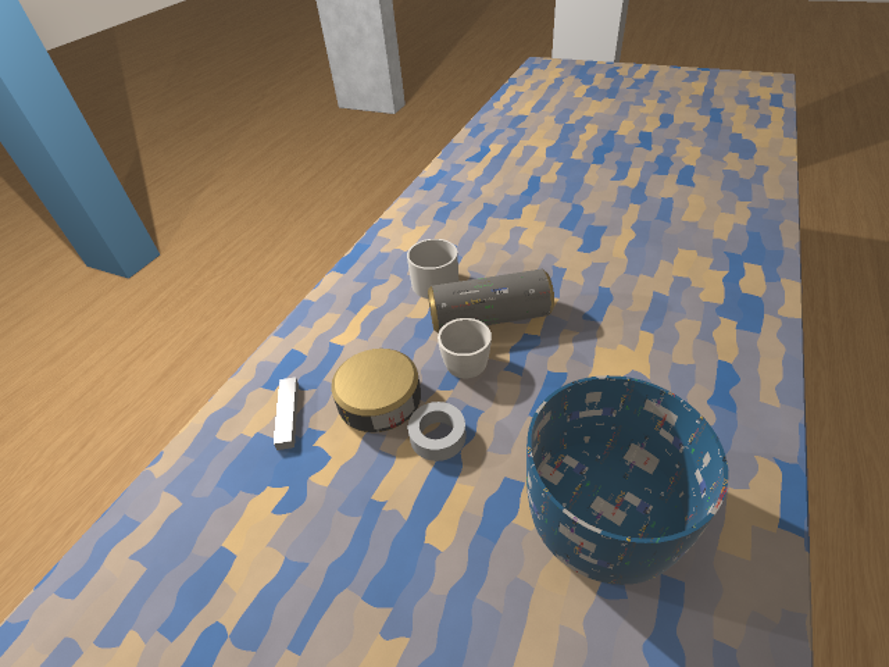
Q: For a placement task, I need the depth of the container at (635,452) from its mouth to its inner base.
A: 3.3 inches
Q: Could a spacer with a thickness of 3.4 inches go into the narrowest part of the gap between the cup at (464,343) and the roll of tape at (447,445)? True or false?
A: False
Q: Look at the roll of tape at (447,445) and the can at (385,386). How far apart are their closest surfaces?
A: 0.3 inches
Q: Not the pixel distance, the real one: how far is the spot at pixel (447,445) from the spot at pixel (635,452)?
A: 6.6 inches
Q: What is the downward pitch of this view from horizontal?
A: 45°
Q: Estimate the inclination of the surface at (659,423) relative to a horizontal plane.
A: 87°
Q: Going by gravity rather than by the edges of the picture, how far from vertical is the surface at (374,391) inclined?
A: 90°
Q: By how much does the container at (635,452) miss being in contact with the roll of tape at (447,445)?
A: 2.6 inches
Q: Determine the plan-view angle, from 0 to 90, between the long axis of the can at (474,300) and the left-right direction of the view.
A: 9°
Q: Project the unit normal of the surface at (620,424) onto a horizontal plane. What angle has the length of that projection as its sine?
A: 85°
